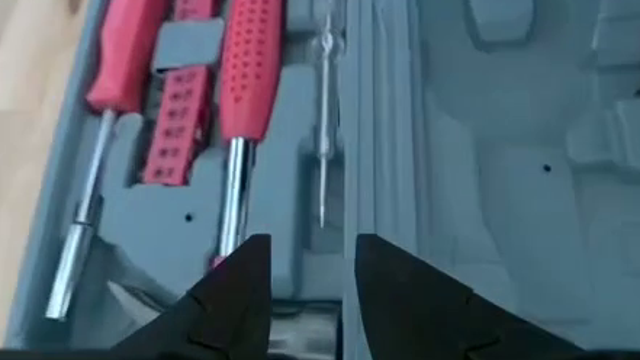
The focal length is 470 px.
[request] I'd like the distance from the camera to point (347, 275).
[reply] 0.144 meters.
[request] depth from camera for point (234, 354)
[reply] 0.057 meters.
[request] Who's closer to the camera, point (627, 144) or point (238, 25)?
[reply] Point (627, 144).
[request] Now find how far point (347, 275) is from point (238, 25).
[reply] 0.105 meters.
[request] I want to know how far point (234, 41) is from the camera.
[reply] 0.179 meters.
[request] How much distance separates the camera from point (573, 70)?
[reply] 0.161 meters.
[request] Estimate how far from the lens point (562, 100) is.
[reply] 0.159 meters.
[request] how far point (627, 144) from point (573, 70)
[reply] 0.031 meters.
